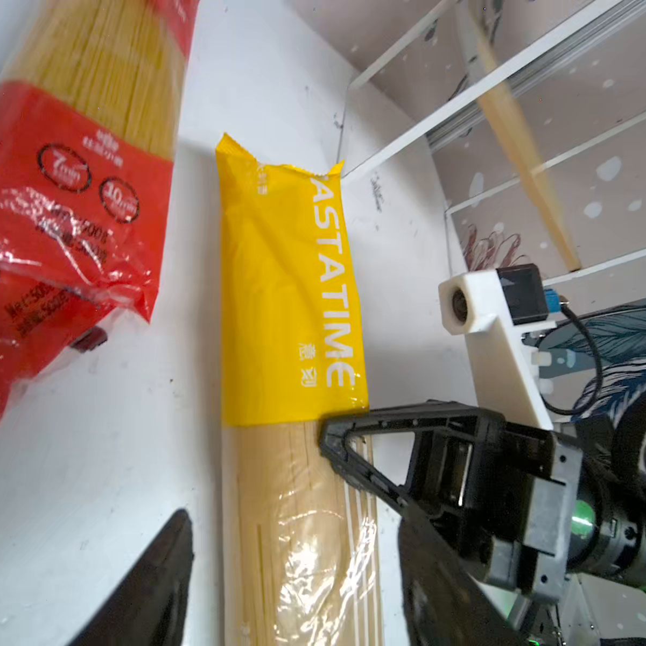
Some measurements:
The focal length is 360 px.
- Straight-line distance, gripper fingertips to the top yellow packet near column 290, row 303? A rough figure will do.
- 12 centimeters.
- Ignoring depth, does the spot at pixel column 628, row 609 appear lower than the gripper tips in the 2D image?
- Yes.
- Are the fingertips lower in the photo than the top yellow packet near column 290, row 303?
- Yes.
